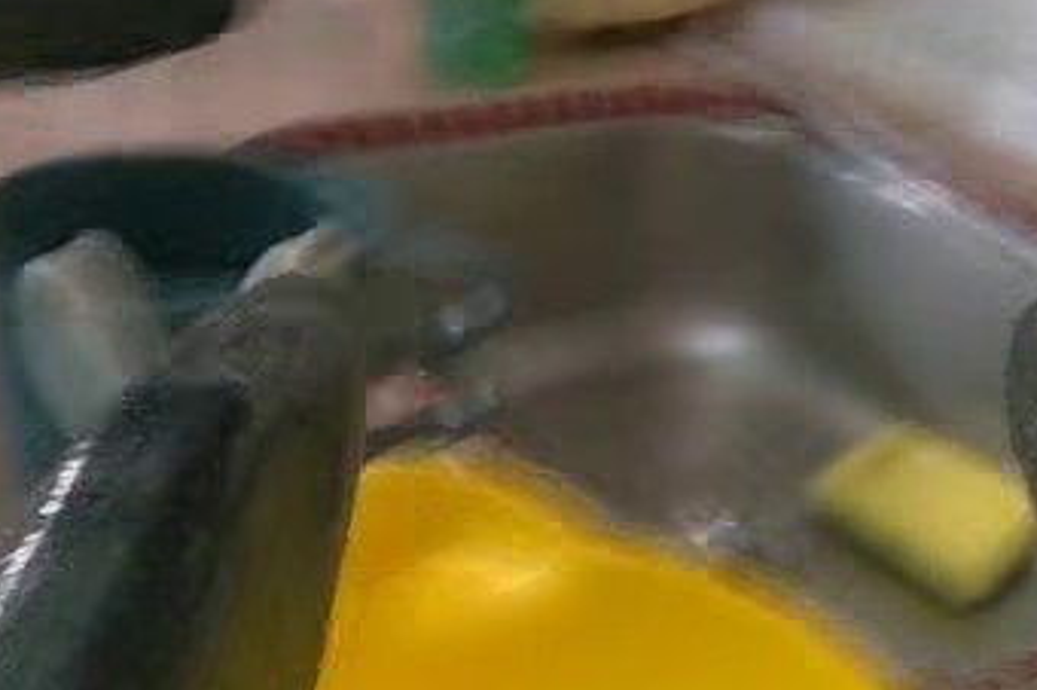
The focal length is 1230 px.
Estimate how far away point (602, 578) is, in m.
0.211
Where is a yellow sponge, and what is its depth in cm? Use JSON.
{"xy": [910, 493], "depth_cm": 59.3}
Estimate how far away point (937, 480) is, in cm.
59.8
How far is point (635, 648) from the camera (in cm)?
21.1
